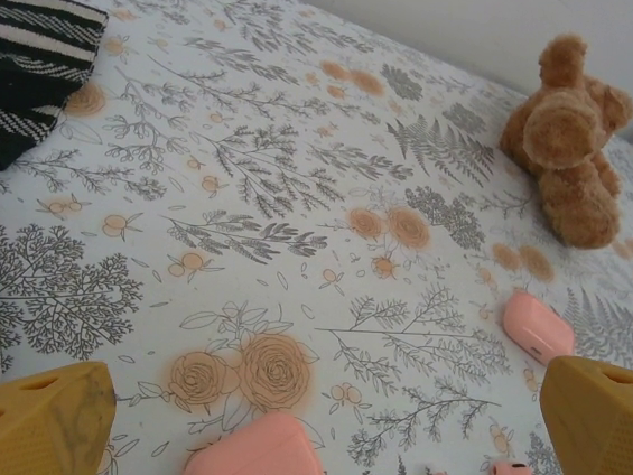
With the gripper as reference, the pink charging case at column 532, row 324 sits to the right.
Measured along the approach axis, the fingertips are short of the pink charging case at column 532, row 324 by 192 millimeters.
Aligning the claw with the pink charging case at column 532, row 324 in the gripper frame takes 155 millimeters to the right and 139 millimeters down.
